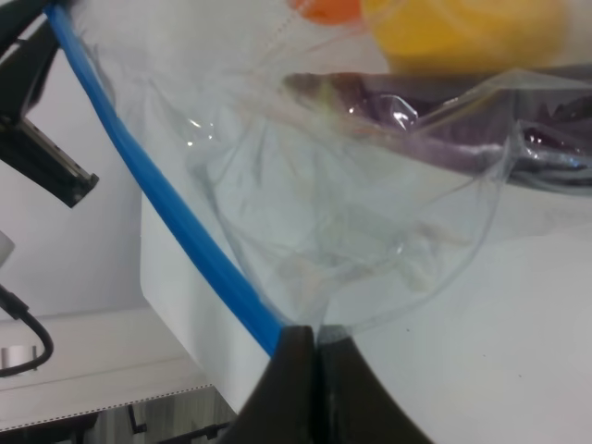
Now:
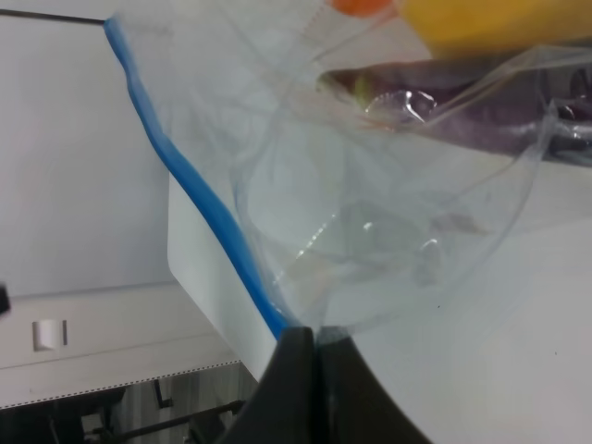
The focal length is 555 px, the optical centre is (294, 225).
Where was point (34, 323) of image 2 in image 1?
[3, 349]
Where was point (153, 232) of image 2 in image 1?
[125, 254]
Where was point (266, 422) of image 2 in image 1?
on the gripper
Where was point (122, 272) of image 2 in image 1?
[93, 295]
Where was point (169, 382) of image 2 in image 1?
[143, 407]
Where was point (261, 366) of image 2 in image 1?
[234, 388]
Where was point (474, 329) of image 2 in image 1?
[441, 346]
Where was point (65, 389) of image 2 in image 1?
[35, 417]
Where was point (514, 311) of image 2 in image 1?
[478, 327]
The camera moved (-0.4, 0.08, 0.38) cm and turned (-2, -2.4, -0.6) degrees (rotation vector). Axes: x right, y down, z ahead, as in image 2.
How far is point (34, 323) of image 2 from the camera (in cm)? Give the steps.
In image 1: (3, 349)
Lens distortion: small
Corrected for the turn = (3, 349) rotated by (2, 2.4, 0.6) degrees = (33, 324)
Shift in x = 33 - 34 = -1 px, too small to triangulate
Estimated depth ≈ 133.5 cm
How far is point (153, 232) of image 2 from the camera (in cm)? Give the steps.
In image 1: (125, 254)
Lens distortion: small
Corrected for the turn = (125, 254) rotated by (2, 2.4, 0.6) degrees = (150, 233)
Shift in x = 150 - 153 = -3 px, too small to triangulate
Estimated depth ≈ 90.1 cm
